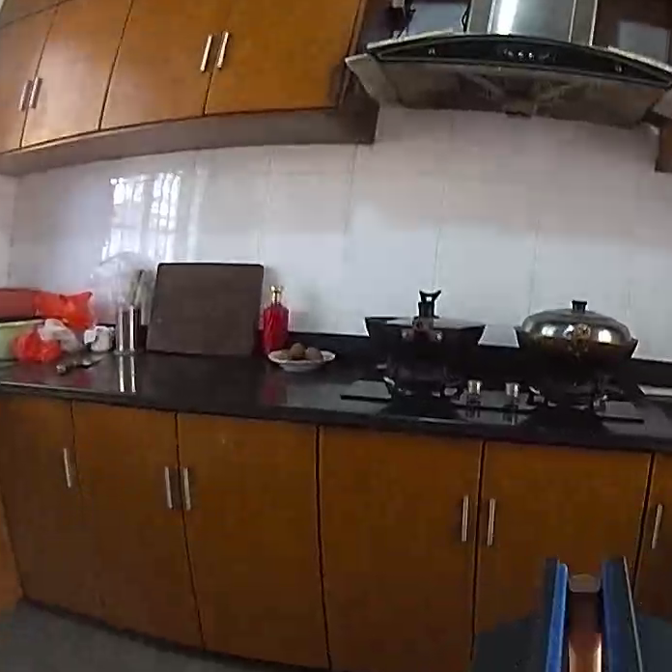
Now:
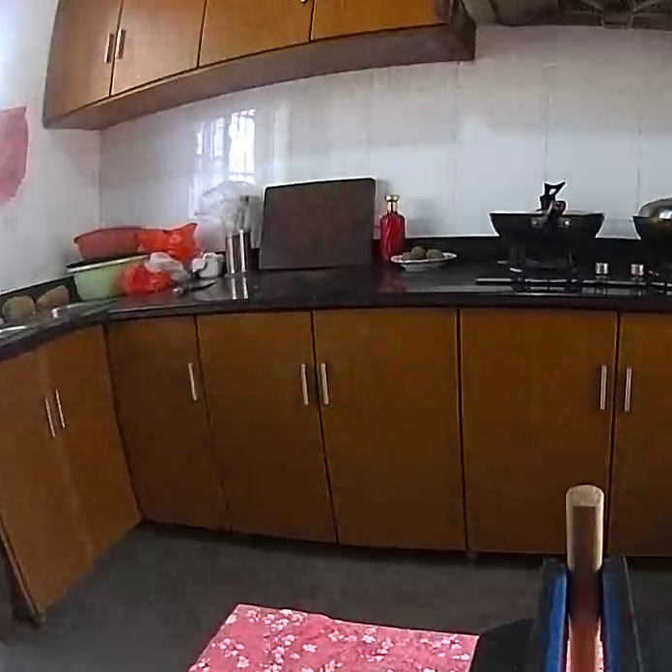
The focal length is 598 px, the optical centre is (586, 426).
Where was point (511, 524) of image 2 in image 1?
[373, 648]
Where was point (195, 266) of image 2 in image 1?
[87, 337]
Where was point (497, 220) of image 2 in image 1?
[373, 326]
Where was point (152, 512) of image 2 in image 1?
[31, 590]
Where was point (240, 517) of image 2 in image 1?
[113, 608]
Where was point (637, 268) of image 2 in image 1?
[512, 389]
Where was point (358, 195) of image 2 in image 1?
[246, 281]
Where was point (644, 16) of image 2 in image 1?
[550, 106]
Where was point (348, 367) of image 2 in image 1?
[209, 475]
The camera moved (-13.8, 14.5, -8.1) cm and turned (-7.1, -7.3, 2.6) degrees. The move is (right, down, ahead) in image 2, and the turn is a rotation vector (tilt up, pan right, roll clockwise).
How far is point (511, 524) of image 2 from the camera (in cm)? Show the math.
Match in image 1: (373, 648)
Lens distortion: too large to triangulate
Estimated depth ≈ 159.2 cm
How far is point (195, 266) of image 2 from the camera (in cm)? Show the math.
Match in image 1: (87, 337)
Lens distortion: too large to triangulate
Estimated depth ≈ 174.6 cm
